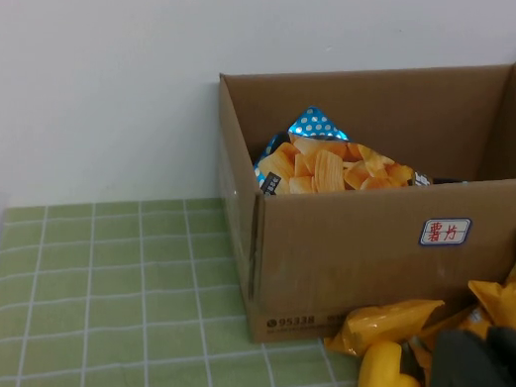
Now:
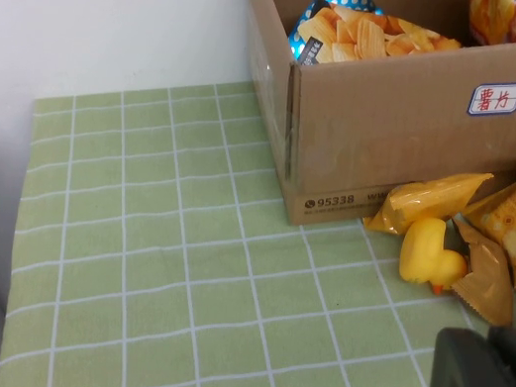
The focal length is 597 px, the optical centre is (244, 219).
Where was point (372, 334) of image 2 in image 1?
out of view
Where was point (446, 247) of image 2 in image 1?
[402, 372]
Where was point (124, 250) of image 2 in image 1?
[83, 366]
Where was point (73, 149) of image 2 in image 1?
[41, 260]
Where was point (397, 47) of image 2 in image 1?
[354, 175]
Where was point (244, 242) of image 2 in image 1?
[205, 360]
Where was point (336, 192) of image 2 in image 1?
[297, 313]
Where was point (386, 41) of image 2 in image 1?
[345, 169]
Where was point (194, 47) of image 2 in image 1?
[166, 165]
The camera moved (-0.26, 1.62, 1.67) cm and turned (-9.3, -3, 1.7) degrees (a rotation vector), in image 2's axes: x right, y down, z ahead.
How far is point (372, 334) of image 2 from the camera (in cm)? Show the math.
Same point in image 1: out of view, so can't triangulate
Estimated depth ≈ 42.1 cm
